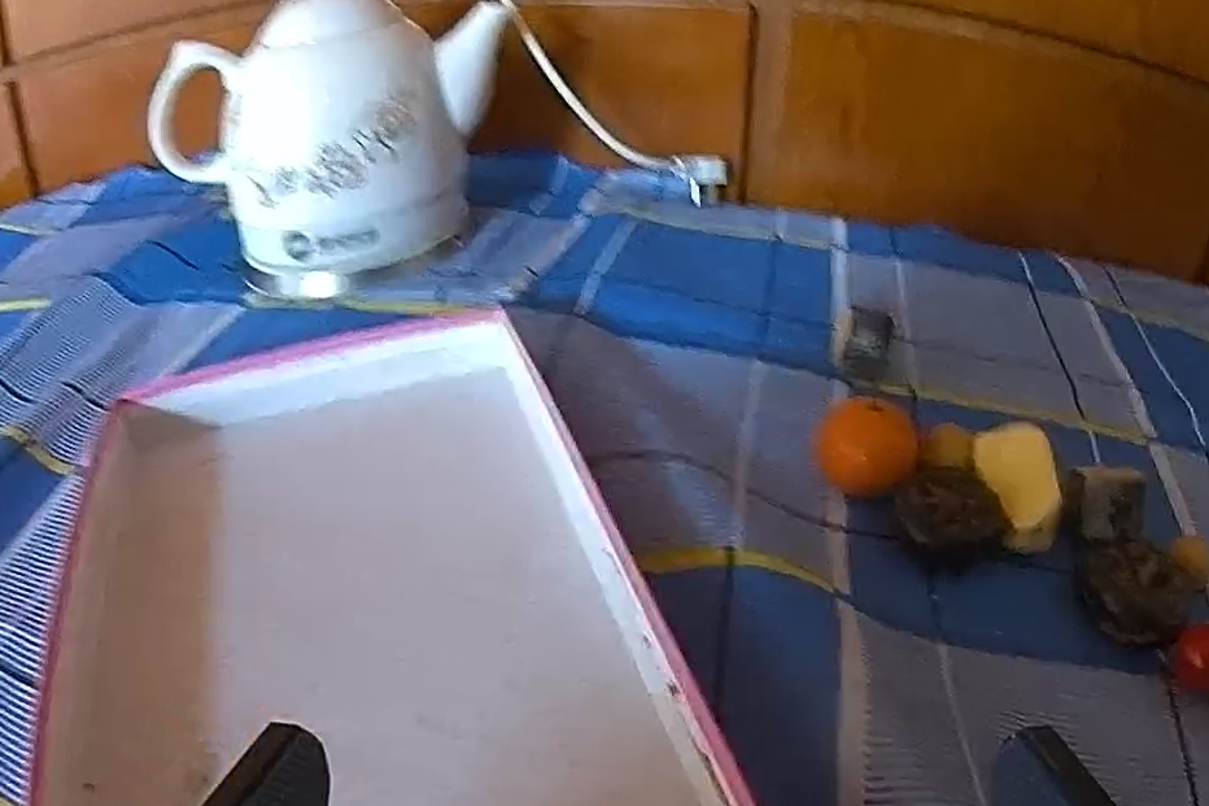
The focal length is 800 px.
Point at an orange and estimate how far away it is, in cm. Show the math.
Location: (861, 441)
Opposite edges: (830, 481), (901, 411)
Size in pixels = sqrt((901 - 830)^2 + (481 - 411)^2) = 100 px
Physical size: about 4.0 cm
Depth = focal length * physical size / size in pixels = 800 * 4.0 / 100 = 32.0 cm
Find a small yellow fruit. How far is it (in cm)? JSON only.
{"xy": [948, 448], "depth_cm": 31.0}
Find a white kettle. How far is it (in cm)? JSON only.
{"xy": [350, 113], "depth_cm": 36.7}
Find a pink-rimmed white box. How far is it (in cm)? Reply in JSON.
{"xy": [365, 541], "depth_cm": 27.2}
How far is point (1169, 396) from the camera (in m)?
0.39
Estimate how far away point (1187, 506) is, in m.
0.32
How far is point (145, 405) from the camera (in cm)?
29.9
